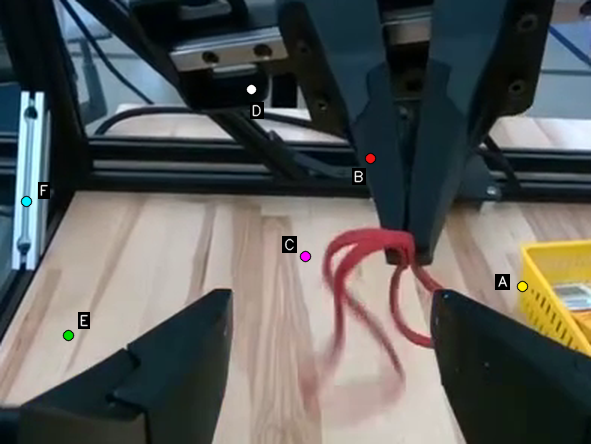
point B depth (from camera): 127 mm.
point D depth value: 195 mm.
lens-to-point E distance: 360 mm.
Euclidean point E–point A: 352 mm.
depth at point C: 435 mm.
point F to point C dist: 245 mm.
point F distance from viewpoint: 410 mm.
